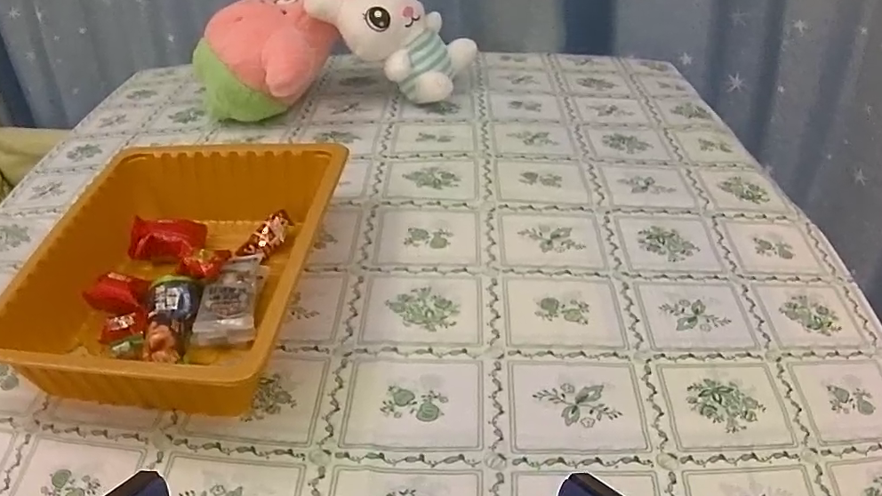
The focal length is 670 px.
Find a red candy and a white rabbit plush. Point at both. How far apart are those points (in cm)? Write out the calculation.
Red candy: at (155, 238), depth ≈ 50.6 cm
White rabbit plush: at (382, 21), depth ≈ 65.2 cm
Offset in the image plane ≈ 31.2 cm
Depth offset = 65.2 − 50.6 = 14.6 cm
Total distance = √(offset in the image plane² + depth offset²) = √(31.2² + 14.6²) = 34.4 cm
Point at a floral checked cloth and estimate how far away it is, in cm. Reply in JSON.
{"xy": [555, 274], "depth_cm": 47.9}
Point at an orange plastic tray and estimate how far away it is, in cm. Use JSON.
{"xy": [42, 330], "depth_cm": 43.5}
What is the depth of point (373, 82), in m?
0.784
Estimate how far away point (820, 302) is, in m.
0.428
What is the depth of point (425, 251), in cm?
51.3
